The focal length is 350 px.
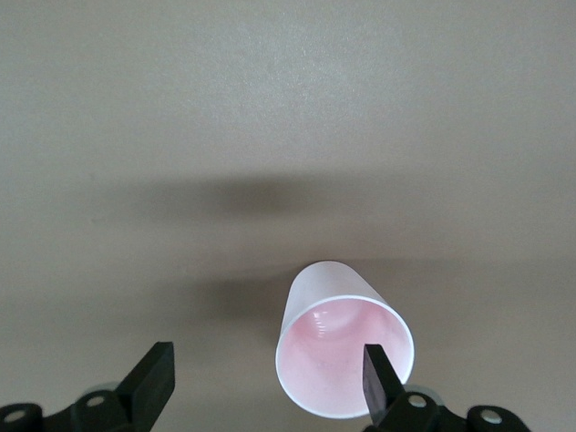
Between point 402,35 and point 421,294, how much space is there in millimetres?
184

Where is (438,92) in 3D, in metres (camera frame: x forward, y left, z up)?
(0.236, -0.101, 0.083)

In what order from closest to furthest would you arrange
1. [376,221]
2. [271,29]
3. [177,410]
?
1. [271,29]
2. [376,221]
3. [177,410]

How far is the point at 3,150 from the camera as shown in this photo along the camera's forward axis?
0.774 feet

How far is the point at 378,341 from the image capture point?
227 mm

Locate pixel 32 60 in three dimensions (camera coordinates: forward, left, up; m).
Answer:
(0.225, 0.162, 0.098)

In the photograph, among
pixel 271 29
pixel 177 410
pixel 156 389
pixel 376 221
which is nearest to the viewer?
pixel 156 389

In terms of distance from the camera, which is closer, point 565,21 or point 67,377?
point 565,21

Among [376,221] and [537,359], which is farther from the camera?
[537,359]

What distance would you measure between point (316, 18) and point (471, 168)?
0.146 metres

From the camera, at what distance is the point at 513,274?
266 millimetres

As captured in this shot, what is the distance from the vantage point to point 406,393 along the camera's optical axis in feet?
0.364

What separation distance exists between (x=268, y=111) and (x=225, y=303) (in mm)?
142

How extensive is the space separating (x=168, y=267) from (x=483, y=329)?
0.248 m

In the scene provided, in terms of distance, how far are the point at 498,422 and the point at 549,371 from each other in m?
0.260

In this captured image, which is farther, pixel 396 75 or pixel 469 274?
pixel 469 274

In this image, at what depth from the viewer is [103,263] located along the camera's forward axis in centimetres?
25.4

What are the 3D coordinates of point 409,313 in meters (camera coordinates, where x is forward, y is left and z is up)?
(0.270, -0.094, -0.076)

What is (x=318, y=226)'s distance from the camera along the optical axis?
0.831 ft

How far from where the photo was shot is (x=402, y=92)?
23.6 cm

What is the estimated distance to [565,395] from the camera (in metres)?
0.290

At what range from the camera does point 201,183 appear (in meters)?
0.244

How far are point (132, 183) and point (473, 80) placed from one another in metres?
0.241
